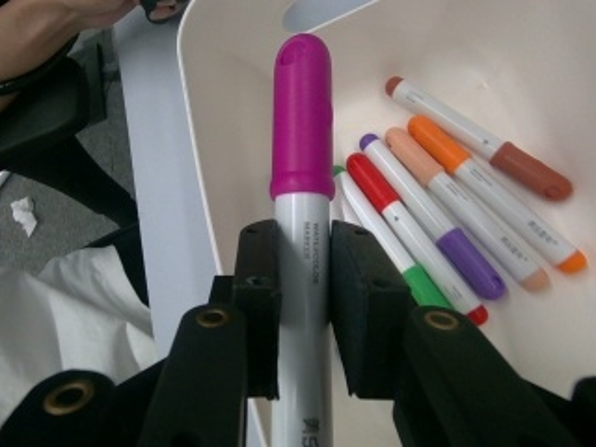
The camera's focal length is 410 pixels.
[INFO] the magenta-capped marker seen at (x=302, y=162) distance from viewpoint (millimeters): 110
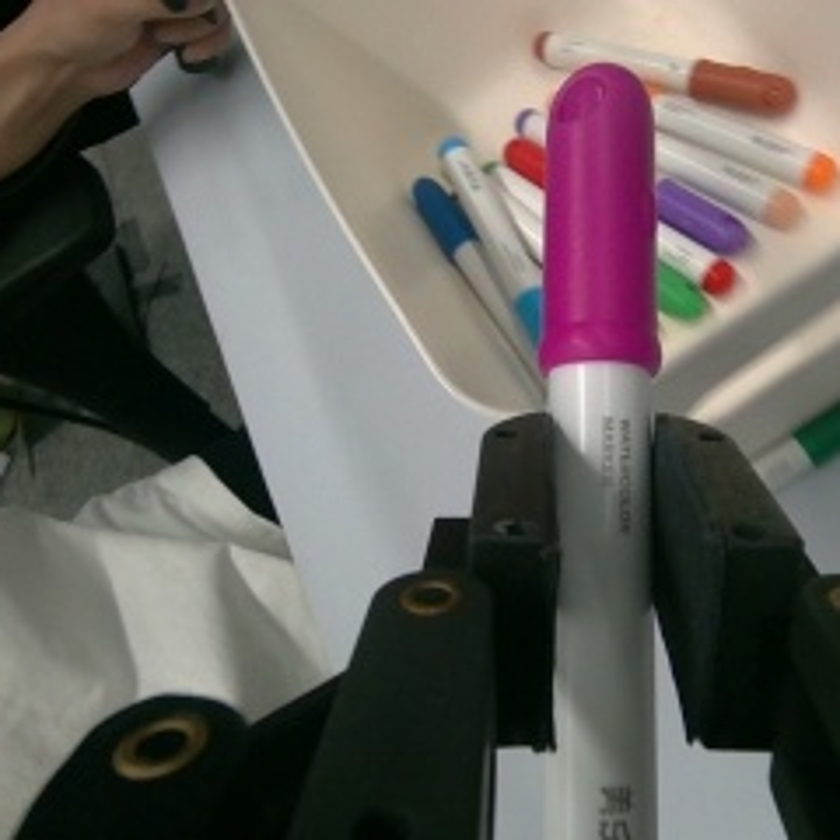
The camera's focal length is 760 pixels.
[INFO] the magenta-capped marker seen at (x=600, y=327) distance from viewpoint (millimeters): 108
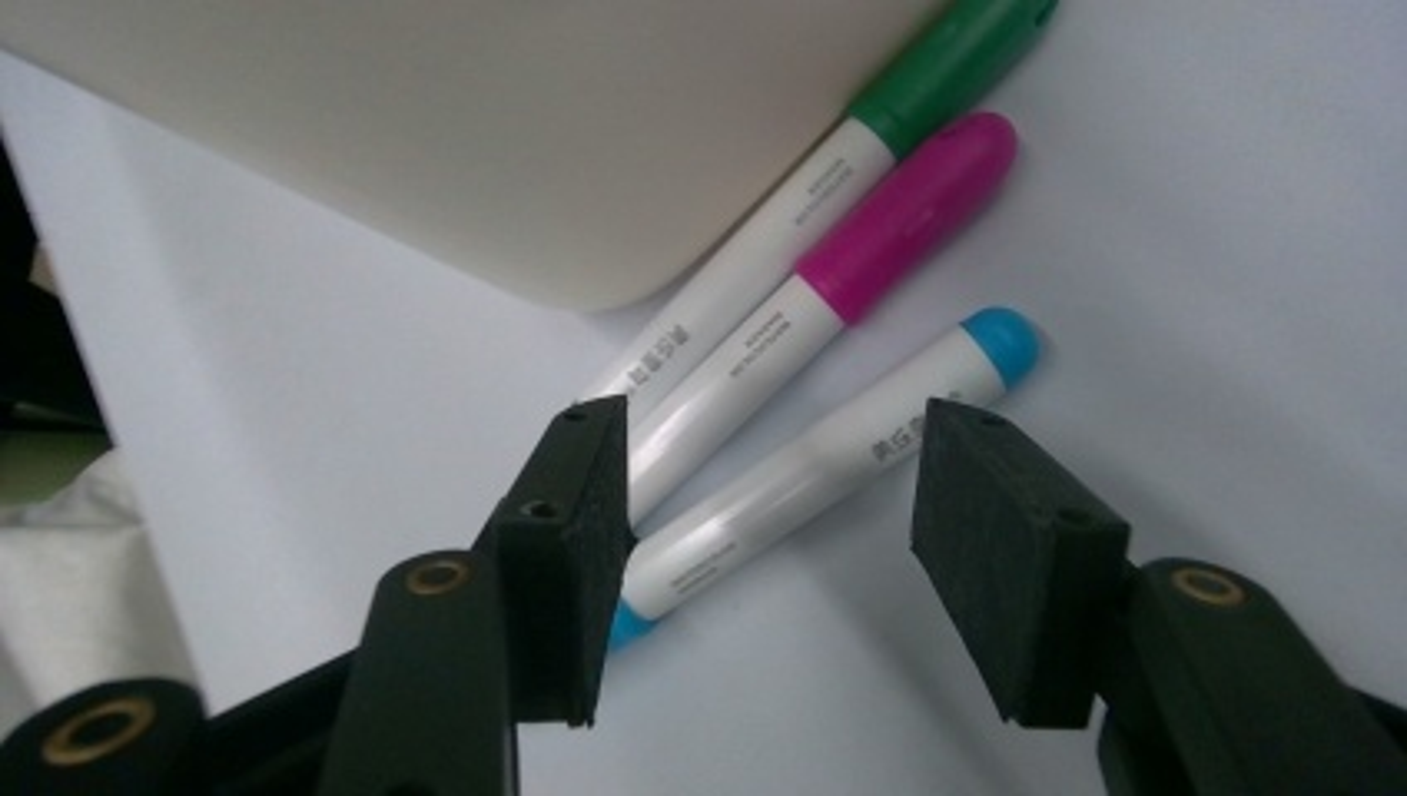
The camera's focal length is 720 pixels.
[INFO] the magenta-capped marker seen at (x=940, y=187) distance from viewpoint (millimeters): 135
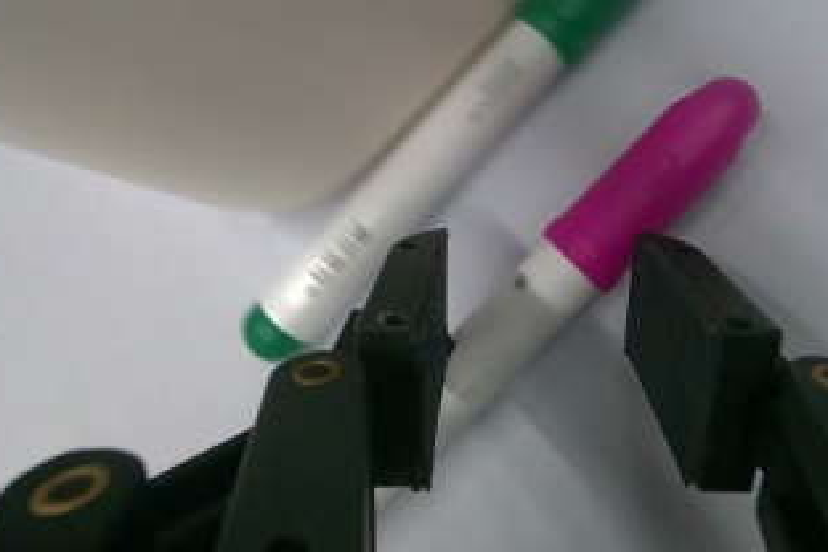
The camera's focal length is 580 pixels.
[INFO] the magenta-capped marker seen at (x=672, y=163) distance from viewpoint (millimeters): 108
